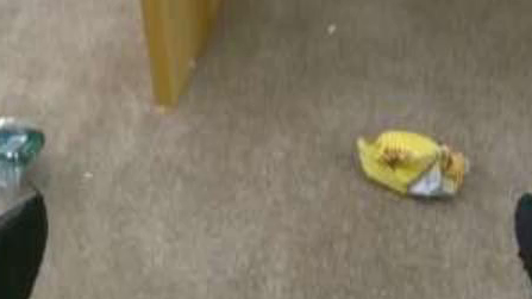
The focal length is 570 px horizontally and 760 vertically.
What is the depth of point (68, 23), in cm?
77.4
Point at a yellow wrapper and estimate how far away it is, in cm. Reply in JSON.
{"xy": [400, 161], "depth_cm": 54.3}
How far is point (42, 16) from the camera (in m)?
0.788
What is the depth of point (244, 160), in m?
0.597
